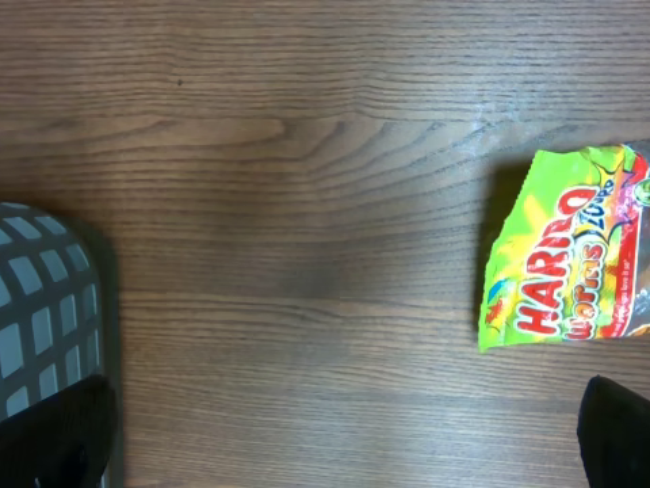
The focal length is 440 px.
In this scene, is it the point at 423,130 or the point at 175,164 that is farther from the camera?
the point at 175,164

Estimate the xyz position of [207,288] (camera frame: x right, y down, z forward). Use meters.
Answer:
(-0.085, 0.032, 0.322)

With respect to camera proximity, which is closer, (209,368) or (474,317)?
(474,317)

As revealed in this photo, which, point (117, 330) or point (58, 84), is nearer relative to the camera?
point (58, 84)

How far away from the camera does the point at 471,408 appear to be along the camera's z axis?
1.037 feet

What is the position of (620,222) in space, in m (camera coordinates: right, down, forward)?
(0.178, -0.013, 0.256)

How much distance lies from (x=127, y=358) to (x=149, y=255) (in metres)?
0.086

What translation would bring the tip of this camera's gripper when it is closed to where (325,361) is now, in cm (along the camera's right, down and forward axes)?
(-0.2, 5.2, 22.8)

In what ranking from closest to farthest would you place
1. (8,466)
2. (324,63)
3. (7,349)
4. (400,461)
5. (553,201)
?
1. (8,466)
2. (7,349)
3. (553,201)
4. (324,63)
5. (400,461)

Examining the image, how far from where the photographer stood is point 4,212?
0.256 m

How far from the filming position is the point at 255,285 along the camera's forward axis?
317 mm

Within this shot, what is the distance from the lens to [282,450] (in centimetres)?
34.3

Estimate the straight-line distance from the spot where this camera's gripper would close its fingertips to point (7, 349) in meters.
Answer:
0.186

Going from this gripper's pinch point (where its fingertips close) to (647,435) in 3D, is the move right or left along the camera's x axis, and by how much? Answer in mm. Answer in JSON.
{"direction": "right", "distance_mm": 51}

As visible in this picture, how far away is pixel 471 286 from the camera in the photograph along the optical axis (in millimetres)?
298

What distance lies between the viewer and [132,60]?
29.6cm

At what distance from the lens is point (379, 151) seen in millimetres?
287

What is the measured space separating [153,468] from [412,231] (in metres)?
0.284

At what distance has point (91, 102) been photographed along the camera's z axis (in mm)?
305

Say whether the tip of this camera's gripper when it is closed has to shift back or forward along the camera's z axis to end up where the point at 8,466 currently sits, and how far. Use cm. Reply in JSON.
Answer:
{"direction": "back", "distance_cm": 2.9}

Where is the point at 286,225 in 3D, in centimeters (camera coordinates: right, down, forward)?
(-2.6, -1.3, 30.6)

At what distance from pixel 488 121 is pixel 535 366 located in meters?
0.173

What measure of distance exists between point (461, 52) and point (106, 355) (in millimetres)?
335

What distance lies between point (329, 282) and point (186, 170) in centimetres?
12.6

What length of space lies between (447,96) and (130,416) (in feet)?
1.103

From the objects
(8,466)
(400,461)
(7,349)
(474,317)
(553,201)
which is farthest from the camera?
(400,461)

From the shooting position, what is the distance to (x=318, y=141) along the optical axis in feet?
0.956
